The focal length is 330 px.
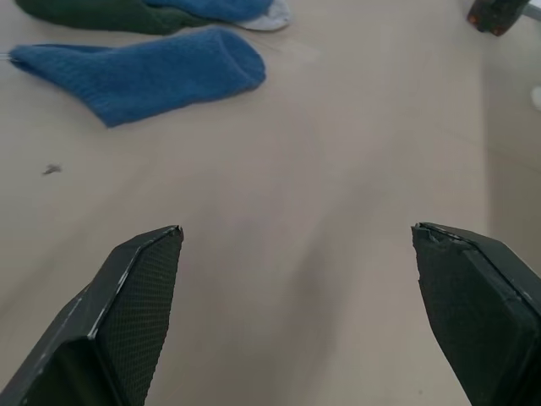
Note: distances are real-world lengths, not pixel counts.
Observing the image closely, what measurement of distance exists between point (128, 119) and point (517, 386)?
0.226m

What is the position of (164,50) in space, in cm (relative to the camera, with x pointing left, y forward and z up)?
(7.4, 24.3, 11.3)

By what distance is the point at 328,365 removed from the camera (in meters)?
0.141

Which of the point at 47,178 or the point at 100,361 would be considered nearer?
the point at 100,361

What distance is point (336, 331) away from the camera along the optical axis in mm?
151

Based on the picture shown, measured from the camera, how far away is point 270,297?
0.158m

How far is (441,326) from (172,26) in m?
0.291

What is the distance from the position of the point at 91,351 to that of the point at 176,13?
0.298m

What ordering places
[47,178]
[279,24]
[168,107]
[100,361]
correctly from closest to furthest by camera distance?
[100,361] < [47,178] < [168,107] < [279,24]

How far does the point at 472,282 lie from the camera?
68 millimetres

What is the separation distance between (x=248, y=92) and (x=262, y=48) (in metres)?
0.068

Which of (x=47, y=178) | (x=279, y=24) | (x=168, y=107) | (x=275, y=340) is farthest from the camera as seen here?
(x=279, y=24)

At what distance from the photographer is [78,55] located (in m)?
0.223

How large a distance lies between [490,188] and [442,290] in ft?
0.758

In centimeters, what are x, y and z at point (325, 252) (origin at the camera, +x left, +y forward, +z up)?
(-3.3, 18.2, -2.7)

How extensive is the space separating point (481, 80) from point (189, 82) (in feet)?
1.077

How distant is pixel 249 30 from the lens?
1.029ft

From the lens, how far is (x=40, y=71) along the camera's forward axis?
0.710 feet

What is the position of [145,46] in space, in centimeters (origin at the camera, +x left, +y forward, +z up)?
(8.6, 24.0, 11.4)

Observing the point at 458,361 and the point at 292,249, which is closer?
the point at 458,361

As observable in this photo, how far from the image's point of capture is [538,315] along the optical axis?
56 mm

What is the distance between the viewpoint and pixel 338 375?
13.8 cm

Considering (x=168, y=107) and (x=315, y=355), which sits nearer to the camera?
(x=315, y=355)
